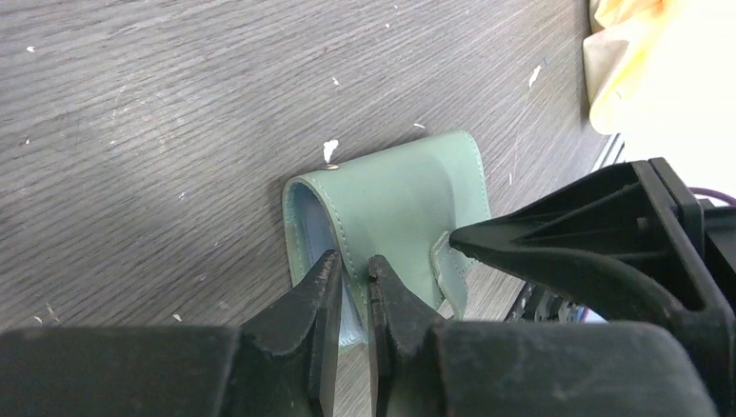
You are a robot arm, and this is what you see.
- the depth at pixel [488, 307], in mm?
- Approx. 293 millimeters.
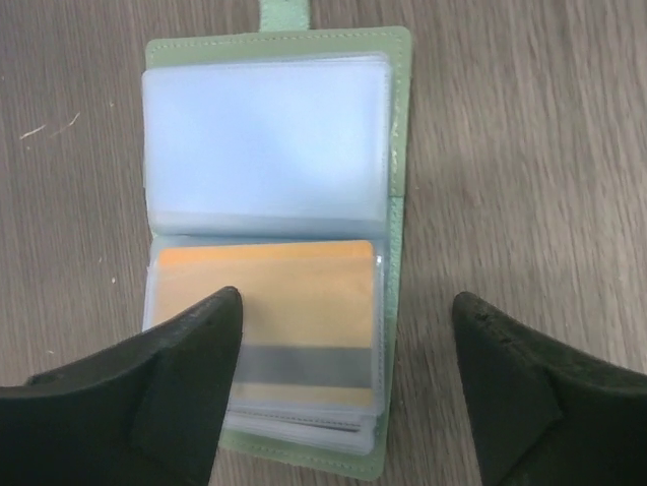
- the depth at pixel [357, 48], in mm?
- Approx. 156 millimeters.
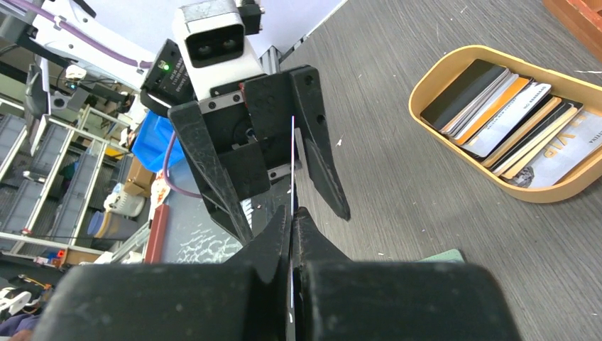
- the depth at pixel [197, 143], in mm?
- Approx. 220 millimeters.
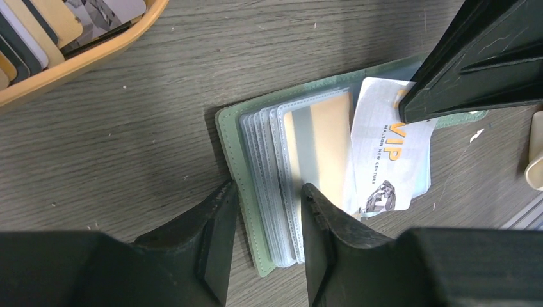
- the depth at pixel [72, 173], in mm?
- Approx. 113 millimeters.
